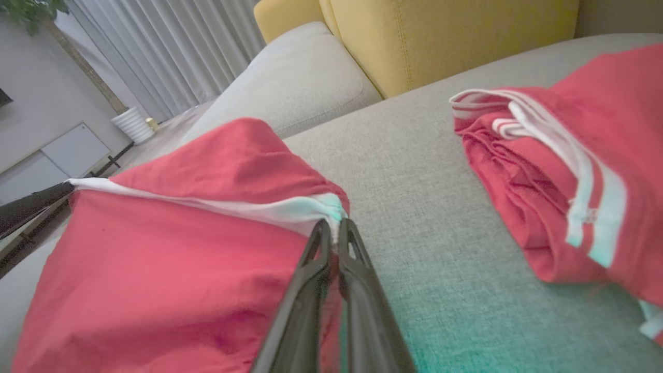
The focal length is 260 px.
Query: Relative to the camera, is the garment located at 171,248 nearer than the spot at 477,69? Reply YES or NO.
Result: YES
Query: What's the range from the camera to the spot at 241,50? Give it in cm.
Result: 320 cm
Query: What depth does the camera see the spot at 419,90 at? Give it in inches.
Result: 12 in
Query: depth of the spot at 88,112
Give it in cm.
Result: 259 cm
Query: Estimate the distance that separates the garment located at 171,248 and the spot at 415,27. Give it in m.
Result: 0.43 m
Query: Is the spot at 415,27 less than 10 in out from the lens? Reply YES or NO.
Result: NO
